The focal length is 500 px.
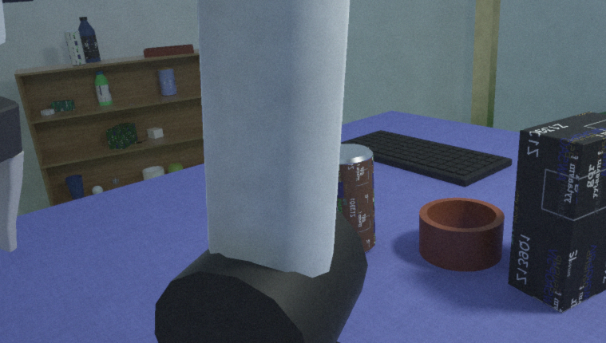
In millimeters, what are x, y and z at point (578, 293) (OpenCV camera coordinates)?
(257, 114, 458)

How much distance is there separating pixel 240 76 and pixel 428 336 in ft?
1.033

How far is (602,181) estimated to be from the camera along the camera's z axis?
42.7 centimetres

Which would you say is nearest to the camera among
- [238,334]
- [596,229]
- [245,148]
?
[245,148]

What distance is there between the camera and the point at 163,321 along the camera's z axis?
289 mm

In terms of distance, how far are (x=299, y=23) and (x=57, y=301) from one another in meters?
0.463

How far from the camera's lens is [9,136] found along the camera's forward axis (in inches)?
16.02

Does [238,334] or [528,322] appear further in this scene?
[528,322]

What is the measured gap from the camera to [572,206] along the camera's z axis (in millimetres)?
420

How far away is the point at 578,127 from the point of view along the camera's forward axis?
444 millimetres

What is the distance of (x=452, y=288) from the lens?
507mm

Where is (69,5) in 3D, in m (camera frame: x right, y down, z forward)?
(-1.049, -0.745, 2.271)

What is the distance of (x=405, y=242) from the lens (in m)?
0.607

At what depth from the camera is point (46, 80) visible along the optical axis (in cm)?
208.8

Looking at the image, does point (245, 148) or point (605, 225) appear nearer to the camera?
point (245, 148)

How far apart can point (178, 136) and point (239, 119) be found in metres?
2.120

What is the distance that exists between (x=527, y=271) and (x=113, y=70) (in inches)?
81.74

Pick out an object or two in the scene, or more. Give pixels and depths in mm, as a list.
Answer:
- box (576, 206): 418 mm
- keyboard (431, 157): 846 mm
